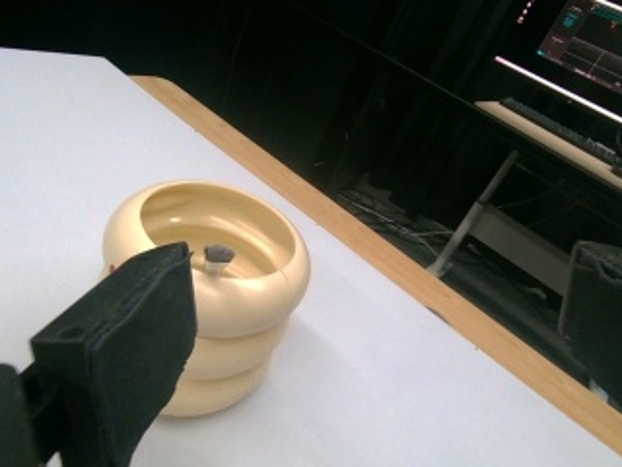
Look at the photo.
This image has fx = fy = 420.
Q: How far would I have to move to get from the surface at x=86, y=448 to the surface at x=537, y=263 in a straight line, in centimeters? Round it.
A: Roughly 180 cm
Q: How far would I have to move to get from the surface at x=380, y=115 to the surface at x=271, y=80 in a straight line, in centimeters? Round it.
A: Roughly 44 cm
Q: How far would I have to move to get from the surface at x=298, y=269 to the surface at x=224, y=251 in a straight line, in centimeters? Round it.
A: Roughly 6 cm
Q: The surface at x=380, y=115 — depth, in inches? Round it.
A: Roughly 63 in
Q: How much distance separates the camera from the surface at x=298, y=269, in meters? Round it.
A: Roughly 0.22 m
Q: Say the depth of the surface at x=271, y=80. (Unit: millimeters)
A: Roughly 1653 mm
